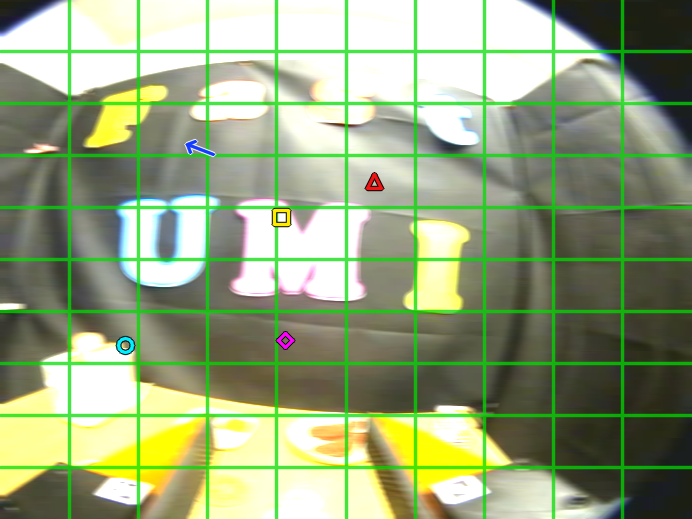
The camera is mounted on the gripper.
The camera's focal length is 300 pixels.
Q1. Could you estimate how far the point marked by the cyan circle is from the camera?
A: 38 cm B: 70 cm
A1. B

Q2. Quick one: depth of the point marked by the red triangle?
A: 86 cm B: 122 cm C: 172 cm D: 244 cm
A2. A

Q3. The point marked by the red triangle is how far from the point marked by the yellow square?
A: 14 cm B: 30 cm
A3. B

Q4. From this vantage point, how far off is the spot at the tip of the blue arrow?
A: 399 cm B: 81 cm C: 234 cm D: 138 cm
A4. B

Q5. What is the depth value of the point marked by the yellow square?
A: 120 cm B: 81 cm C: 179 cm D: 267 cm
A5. B

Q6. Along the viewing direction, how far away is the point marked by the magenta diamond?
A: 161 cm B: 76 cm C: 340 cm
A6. B

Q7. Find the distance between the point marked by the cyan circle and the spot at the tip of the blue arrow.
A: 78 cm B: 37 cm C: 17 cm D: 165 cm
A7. A

